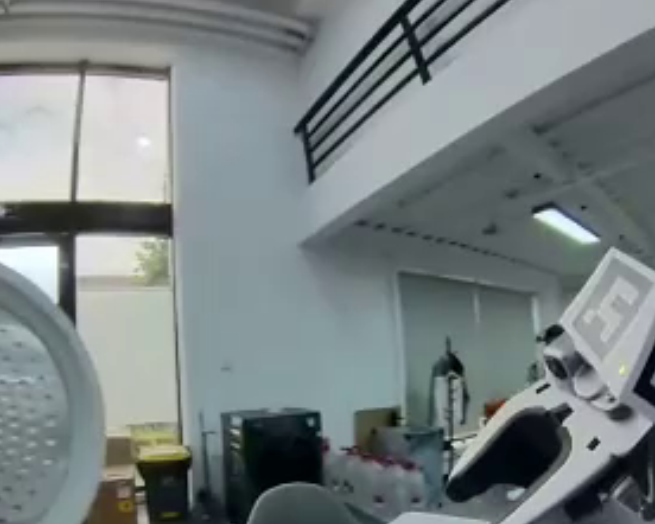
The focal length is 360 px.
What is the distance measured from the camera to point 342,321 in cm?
433.7

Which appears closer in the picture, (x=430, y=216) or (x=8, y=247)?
(x=8, y=247)

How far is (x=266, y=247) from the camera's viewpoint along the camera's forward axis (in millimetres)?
4078

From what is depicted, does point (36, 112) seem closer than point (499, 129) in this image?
No

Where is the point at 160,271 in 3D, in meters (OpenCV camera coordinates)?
(-1.745, 0.032, 3.635)

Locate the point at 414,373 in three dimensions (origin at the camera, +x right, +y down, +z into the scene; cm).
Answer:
(118.3, 140.3, 474.2)

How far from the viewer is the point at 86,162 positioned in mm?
3566

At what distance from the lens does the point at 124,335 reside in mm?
3212

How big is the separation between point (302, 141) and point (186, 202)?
180.3cm

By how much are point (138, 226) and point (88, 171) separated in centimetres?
87.8

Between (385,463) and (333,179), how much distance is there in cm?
278.3

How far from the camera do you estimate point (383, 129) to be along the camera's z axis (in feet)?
10.271

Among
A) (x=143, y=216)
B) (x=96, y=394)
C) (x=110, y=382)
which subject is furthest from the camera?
(x=143, y=216)

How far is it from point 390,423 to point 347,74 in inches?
153.66

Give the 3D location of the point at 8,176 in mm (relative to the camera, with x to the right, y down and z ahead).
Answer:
(-3236, -1188, 3050)

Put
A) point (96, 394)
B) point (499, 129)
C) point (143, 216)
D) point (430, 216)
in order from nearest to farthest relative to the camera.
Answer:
1. point (96, 394)
2. point (499, 129)
3. point (143, 216)
4. point (430, 216)

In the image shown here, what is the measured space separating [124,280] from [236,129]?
7.358 ft

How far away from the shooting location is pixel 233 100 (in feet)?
14.790

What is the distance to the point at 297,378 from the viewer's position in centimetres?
380.2

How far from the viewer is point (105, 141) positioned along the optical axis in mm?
3768

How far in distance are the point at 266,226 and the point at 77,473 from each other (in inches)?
158.08

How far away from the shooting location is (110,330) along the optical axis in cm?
314.9

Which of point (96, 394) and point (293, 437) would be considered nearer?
point (96, 394)
